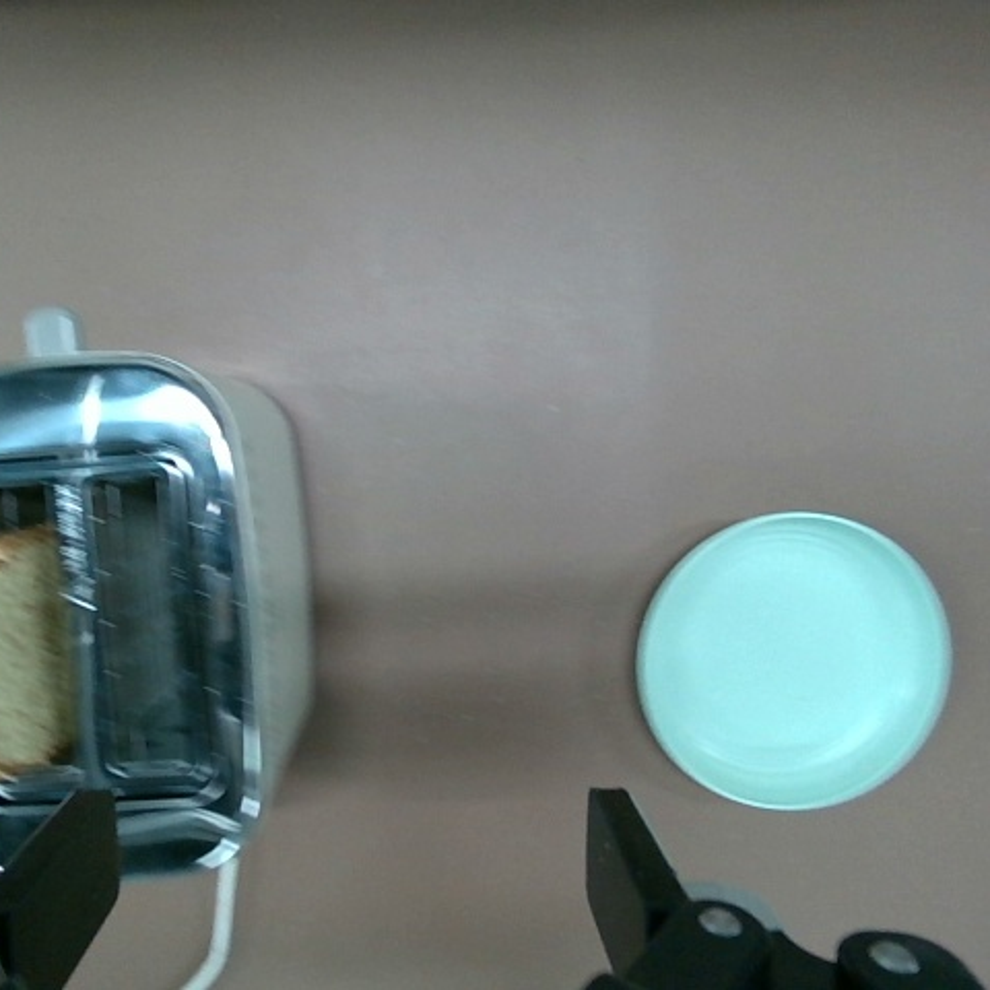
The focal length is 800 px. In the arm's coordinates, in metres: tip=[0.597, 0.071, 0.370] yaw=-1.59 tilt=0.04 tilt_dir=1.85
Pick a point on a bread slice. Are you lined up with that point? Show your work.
Bread slice: pixel (1, 679)
Going straight down, the gripper lands at: (413, 538)
Gap right in the picture ≈ -0.172 m
Gap up in the picture ≈ -0.027 m
Picture right, in the arm's axes = (cos(yaw), sin(yaw)) = (cos(-1.59), sin(-1.59)) = (-0.019, -1.000)
Picture up, in the arm's axes = (-sin(yaw), cos(yaw)) = (1.000, -0.019)
Move = gap right · picture right + gap up · picture up = -0.172 · (-0.019, -1.000) + (-0.027) · (1.000, -0.019) = (-0.024, 0.173) m
New position = tip + move = (0.597, 0.071) + (-0.024, 0.173) = (0.573, 0.244) m
Distance to move = √((-0.024)² + 0.173²) = 0.175 m
Lined up (within 0.02 m)? 0.175 ≥ 0.02, so no
